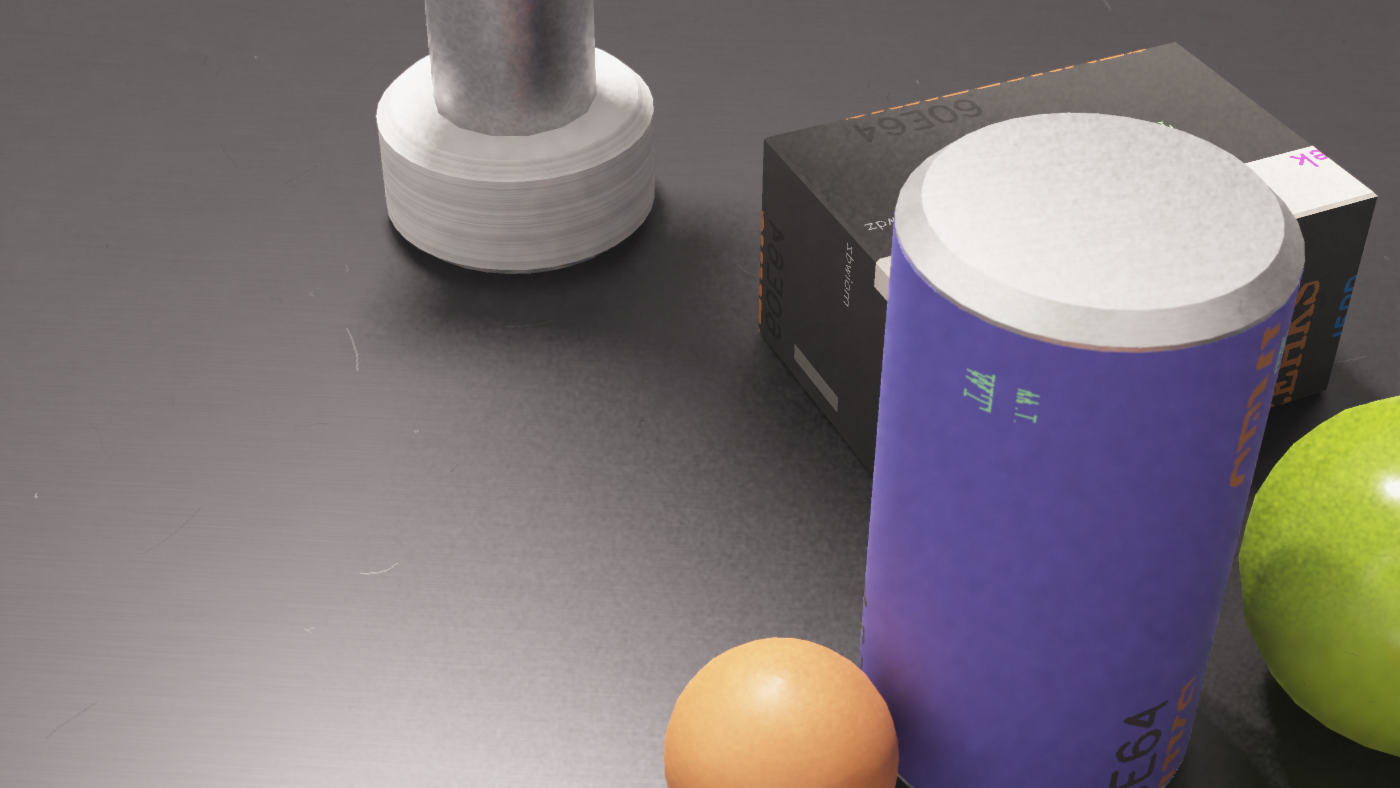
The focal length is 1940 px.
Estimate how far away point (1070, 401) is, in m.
0.299
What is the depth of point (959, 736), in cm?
35.3
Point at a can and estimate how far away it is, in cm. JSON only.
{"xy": [1067, 445], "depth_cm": 30.4}
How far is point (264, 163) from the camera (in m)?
0.552
